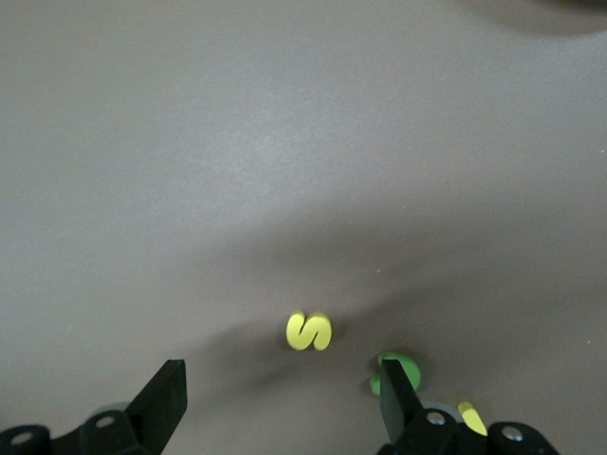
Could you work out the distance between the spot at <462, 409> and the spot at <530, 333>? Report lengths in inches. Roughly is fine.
2 in or so.
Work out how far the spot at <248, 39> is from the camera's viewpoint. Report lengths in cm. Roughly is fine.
Estimated at 19 cm.
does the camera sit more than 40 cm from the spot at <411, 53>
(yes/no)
no
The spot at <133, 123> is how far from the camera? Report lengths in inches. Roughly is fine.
The spot at <133, 123> sits about 8 in away.
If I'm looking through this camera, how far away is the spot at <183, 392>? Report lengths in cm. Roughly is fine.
I'd estimate 15 cm.
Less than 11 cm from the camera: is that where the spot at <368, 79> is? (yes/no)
no
